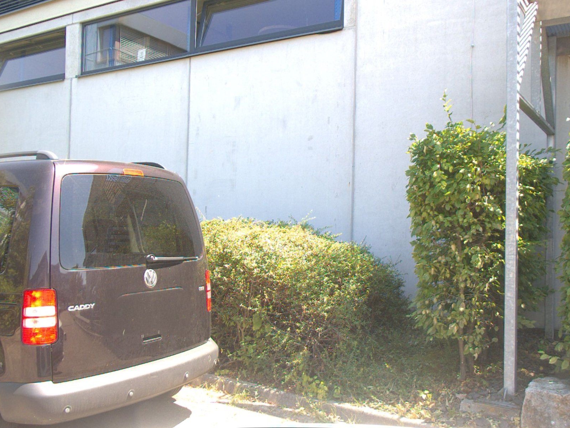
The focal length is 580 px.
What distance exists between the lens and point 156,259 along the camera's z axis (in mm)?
3851

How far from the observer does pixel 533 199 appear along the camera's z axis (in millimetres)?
5075

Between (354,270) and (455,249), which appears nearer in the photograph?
(455,249)

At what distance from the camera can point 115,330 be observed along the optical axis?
11.6ft

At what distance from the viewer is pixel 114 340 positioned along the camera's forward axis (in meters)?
3.52

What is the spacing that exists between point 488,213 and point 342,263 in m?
1.37

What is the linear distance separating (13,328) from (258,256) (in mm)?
2301

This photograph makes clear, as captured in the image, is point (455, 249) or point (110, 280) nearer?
point (110, 280)

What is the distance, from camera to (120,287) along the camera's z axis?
11.8 feet

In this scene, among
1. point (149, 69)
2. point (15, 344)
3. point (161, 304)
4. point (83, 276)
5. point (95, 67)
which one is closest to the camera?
point (15, 344)

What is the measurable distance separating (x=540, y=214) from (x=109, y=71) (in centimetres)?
759

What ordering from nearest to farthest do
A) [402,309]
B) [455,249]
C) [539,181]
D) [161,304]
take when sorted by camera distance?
[161,304] < [455,249] < [539,181] < [402,309]

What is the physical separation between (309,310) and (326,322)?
0.18 meters

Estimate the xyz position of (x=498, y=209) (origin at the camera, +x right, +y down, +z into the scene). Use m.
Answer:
(1.77, -0.04, 4.76)

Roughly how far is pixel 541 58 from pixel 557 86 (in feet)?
3.46

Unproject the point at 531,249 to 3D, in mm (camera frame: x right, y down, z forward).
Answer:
(2033, 280, 4754)

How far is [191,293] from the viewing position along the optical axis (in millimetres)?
4024

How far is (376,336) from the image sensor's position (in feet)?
18.9

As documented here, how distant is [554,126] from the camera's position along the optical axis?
235 inches

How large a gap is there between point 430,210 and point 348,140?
302cm

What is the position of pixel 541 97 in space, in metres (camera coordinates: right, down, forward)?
(2.30, -0.99, 5.15)

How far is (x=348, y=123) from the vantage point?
7.46 meters

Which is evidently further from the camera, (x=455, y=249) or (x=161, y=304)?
(x=455, y=249)
